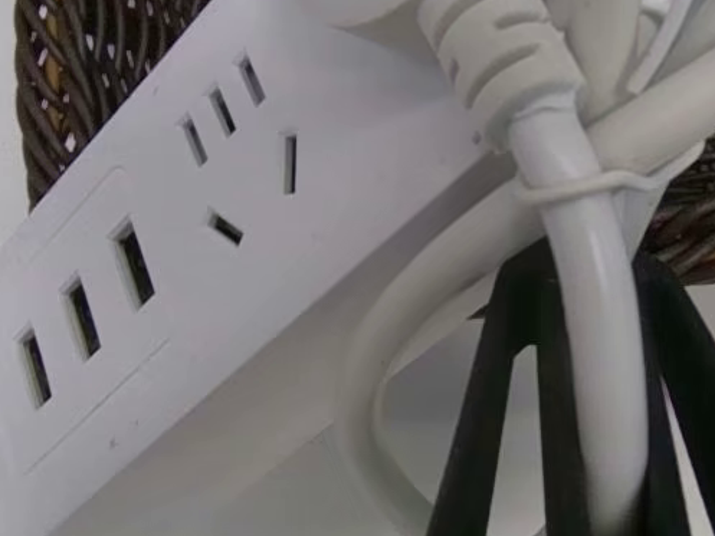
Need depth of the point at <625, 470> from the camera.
about 8.6 centimetres
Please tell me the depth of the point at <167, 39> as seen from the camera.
about 25.2 centimetres
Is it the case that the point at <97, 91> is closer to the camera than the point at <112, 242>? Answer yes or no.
no
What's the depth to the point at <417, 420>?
about 27.0 centimetres
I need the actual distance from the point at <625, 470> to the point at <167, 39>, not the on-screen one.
about 19.8 centimetres
